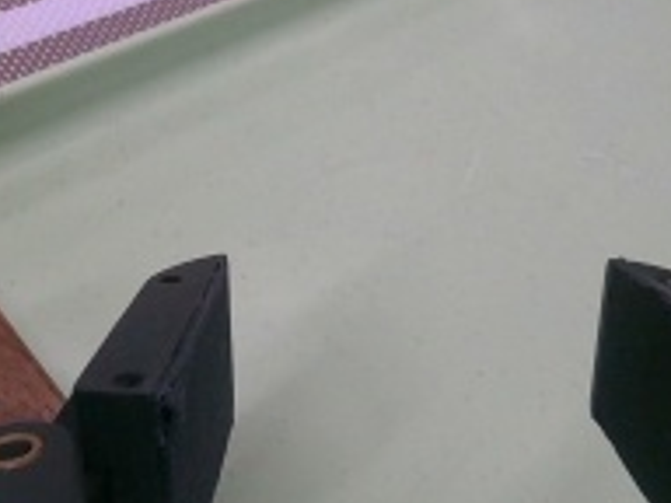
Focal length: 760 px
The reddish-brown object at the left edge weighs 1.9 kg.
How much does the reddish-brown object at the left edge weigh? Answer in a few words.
1.9 kg
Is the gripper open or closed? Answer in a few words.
The gripper is open.
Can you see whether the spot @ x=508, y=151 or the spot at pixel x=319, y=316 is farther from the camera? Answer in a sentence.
In this photo, of the spot @ x=508, y=151 and the spot at pixel x=319, y=316, the more distant one is the spot @ x=508, y=151.
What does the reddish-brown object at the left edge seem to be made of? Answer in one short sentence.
It seems to be made of wood.
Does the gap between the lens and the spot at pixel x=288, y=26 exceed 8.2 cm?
Yep
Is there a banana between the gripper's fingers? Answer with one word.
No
